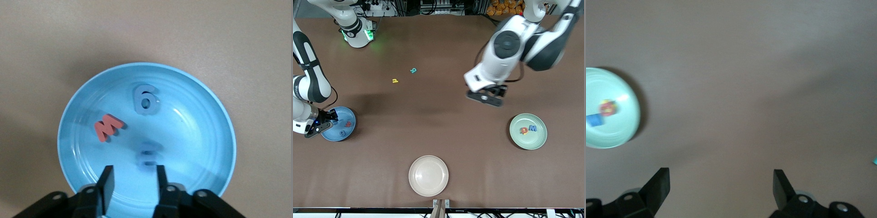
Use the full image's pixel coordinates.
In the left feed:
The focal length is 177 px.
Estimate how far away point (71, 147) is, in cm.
20.9
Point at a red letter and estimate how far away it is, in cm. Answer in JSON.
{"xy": [110, 127], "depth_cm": 20.5}
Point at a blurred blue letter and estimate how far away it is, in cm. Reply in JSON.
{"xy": [149, 155], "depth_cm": 21.3}
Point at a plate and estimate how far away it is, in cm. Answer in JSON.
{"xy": [200, 137], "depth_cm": 20.3}
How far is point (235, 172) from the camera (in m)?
0.212
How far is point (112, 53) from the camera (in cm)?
19.8
